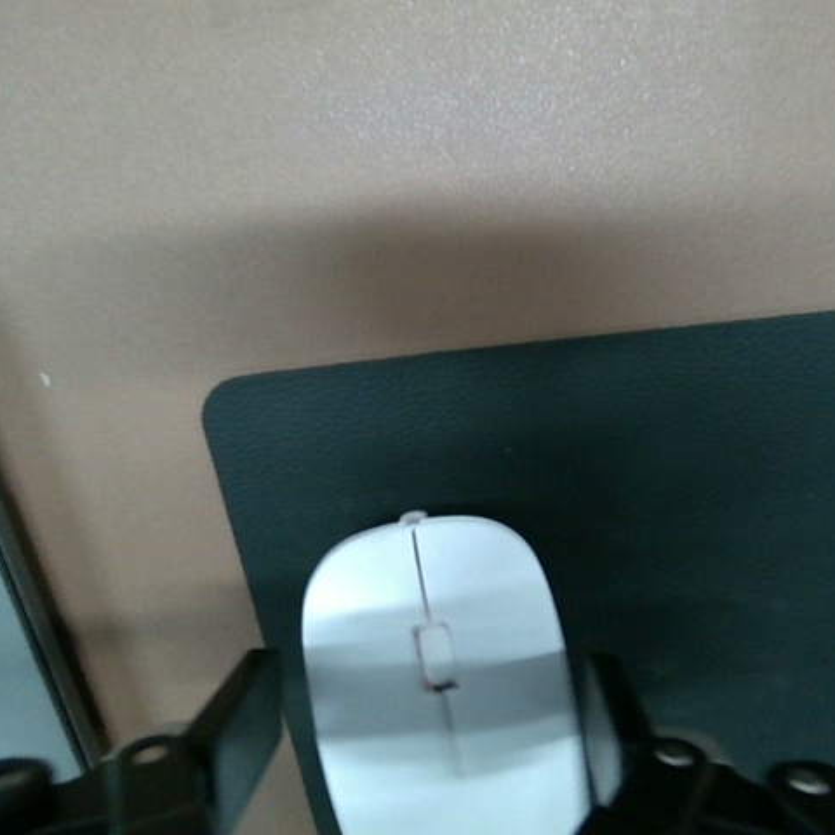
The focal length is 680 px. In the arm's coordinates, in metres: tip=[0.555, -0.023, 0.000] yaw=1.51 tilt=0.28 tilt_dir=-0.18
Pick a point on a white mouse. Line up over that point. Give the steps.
White mouse: at (434, 698)
Spot straight below the gripper: (432, 679)
Error right in the image ~ 0.003 m
Error up in the image ~ 0.008 m (measured parallel to the ground, though from here the point appears below the landing spot)
Image right, in the arm's axes = (cos(yaw), sin(yaw)) = (cos(1.51), sin(1.51)) = (0.061, 0.998)
Image up, in the arm's axes = (-sin(yaw), cos(yaw)) = (-0.998, 0.061)
Move = error right * image right + error up * image up = 0.003 * (0.061, 0.998) + 0.008 * (-0.998, 0.061) = (-0.008, 0.003) m
Target = tip + move = (0.555, -0.023) + (-0.008, 0.003) = (0.547, -0.020) m
Length of the move = sqrt((-0.008)**2 + 0.003**2) = 0.009 m
Lined up before moving (within 0.02 m)? 0.009 < 0.02, so yes
